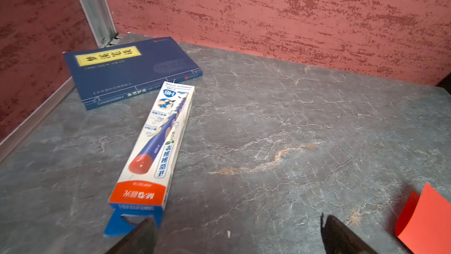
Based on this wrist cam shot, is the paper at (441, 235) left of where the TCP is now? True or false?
False

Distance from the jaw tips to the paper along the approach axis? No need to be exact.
7 centimeters

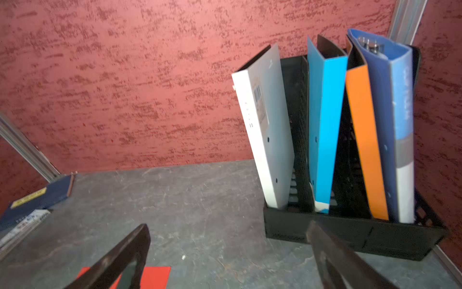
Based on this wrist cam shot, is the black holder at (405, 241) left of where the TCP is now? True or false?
False

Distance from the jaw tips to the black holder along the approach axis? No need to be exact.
10 centimeters

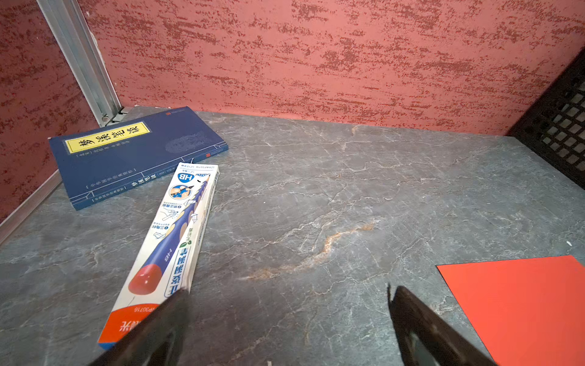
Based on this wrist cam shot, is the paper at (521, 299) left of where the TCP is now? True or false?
False

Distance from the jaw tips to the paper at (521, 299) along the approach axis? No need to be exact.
8 centimeters

